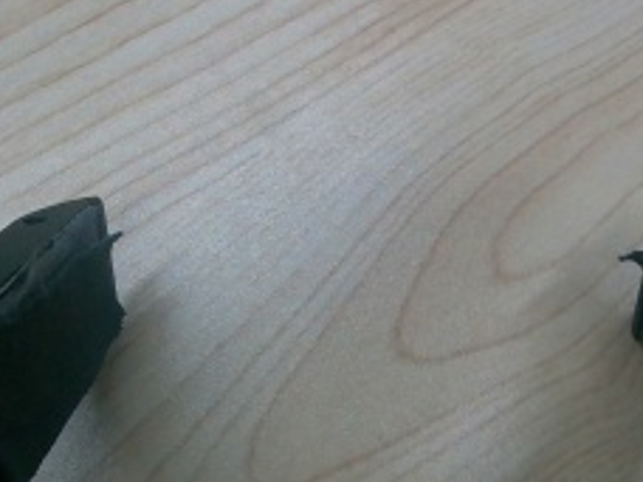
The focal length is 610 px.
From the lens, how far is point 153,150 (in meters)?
0.114

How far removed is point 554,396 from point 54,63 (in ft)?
0.364

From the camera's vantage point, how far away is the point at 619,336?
0.099 m

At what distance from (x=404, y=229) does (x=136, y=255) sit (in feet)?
0.152

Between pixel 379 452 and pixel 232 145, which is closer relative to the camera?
pixel 379 452

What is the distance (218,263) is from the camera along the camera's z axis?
105mm

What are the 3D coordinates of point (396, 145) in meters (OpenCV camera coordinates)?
(0.014, -0.018, 0.114)

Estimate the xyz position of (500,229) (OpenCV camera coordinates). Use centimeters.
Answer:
(3.1, -0.2, 10.6)

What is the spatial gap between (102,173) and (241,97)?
29 mm

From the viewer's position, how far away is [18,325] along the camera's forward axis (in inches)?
2.69

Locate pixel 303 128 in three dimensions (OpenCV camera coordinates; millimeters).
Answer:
(-3, -21, 115)

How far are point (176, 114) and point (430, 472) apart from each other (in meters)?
0.078

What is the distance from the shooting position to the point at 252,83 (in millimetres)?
120

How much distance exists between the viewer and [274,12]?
12.7cm

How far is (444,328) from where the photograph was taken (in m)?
0.100

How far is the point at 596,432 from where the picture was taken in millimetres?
93

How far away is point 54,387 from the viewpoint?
75 millimetres

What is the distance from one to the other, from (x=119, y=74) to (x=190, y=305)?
2.00 inches

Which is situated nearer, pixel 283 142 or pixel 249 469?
pixel 249 469

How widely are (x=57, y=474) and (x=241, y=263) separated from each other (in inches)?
1.67

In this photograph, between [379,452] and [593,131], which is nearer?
[379,452]
